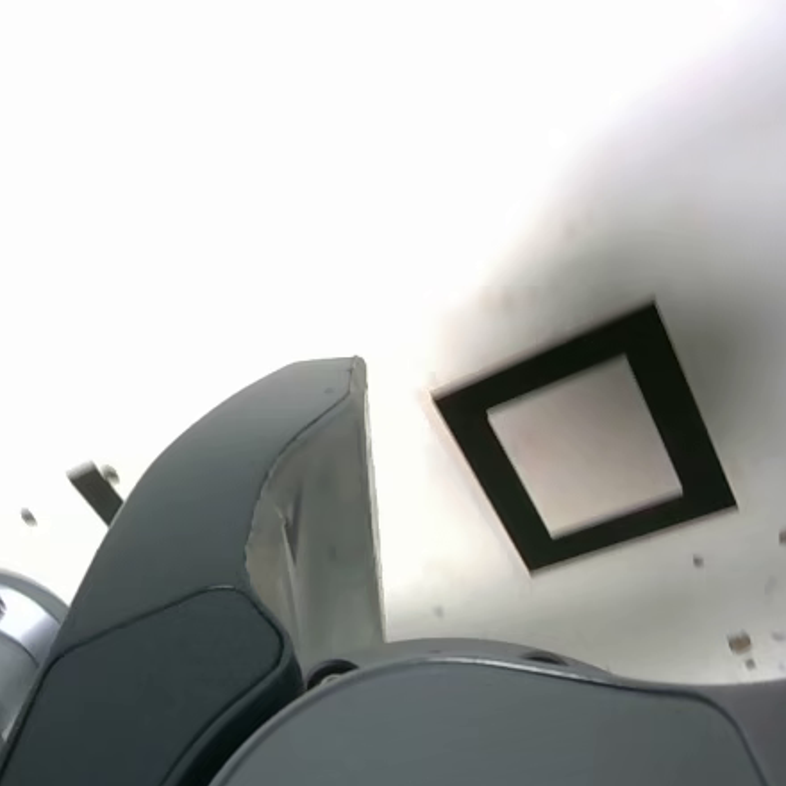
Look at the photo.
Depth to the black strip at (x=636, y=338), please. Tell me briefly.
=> The depth of the black strip at (x=636, y=338) is 27.5 centimeters.
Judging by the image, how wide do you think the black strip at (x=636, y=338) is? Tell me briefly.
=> Measured across, the black strip at (x=636, y=338) comes to 9.6 centimeters.
